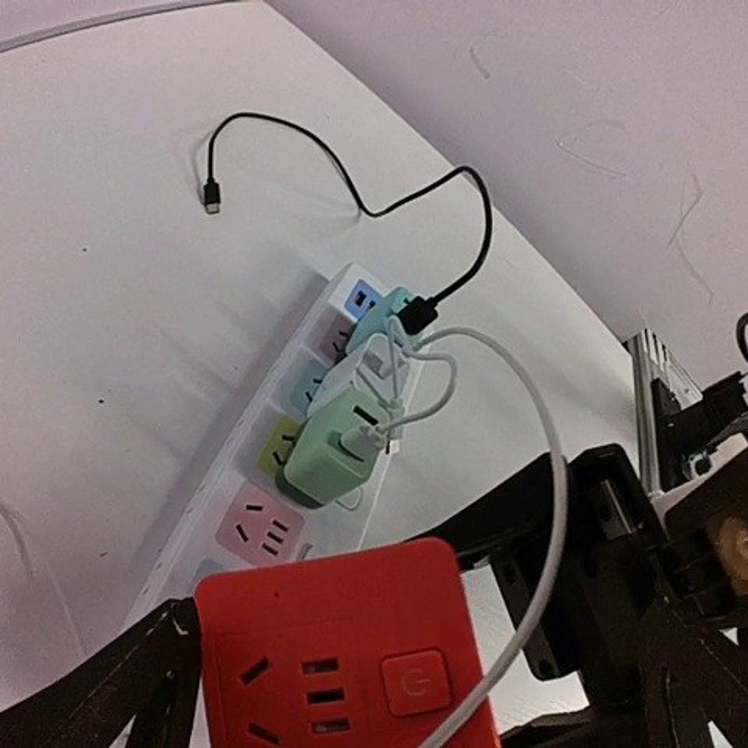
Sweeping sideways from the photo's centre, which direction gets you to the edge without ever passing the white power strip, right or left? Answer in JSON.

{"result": "right"}

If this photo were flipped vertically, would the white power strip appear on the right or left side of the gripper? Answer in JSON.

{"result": "left"}

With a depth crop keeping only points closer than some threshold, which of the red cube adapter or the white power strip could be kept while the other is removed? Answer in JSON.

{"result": "the red cube adapter"}

